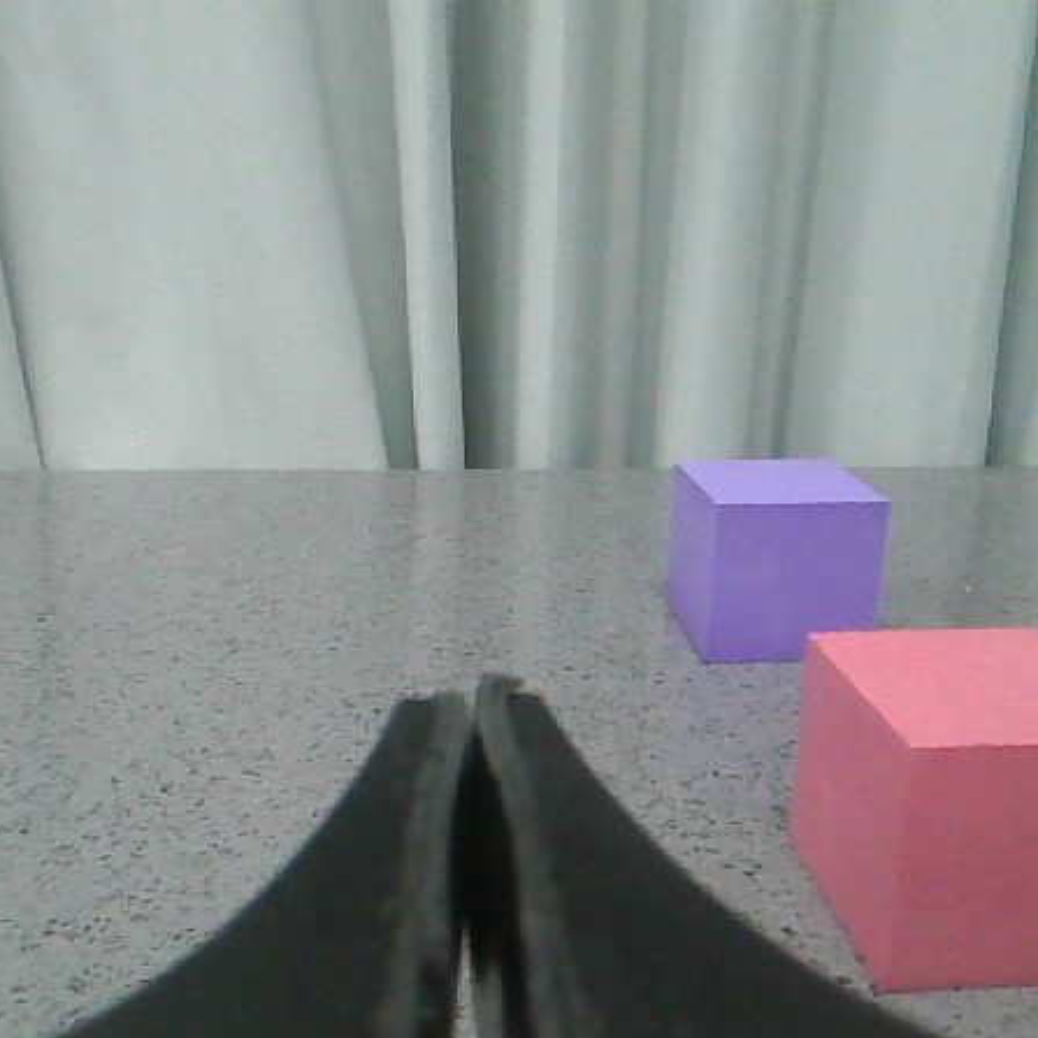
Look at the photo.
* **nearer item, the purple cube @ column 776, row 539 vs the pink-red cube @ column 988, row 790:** The pink-red cube.
